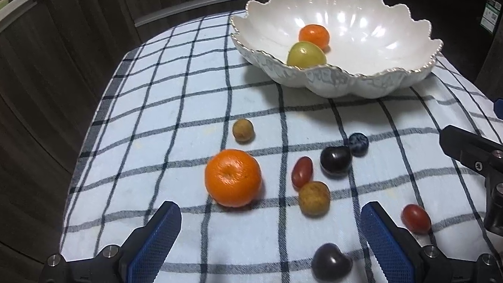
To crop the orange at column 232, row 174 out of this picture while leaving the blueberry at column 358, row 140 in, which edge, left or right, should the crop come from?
Left

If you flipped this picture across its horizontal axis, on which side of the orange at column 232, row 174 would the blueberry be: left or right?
Right

